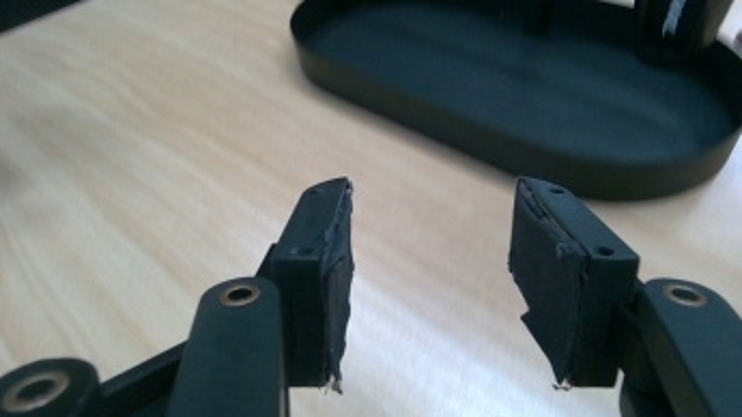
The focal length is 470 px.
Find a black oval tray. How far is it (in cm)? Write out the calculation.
Position in the image: (543, 97)
Endpoints: (300, 6), (735, 142)
Size in pixels = √((735 - 300)² + (142 - 6)²) = 456 px
Actual size ≈ 29.3 cm
Distance from the camera = focal length · actual size / size in pixels = 470 · 29.3 / 456 = 30.2 cm
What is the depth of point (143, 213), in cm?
25.3
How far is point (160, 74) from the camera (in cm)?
35.4
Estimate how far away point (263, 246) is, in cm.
23.0
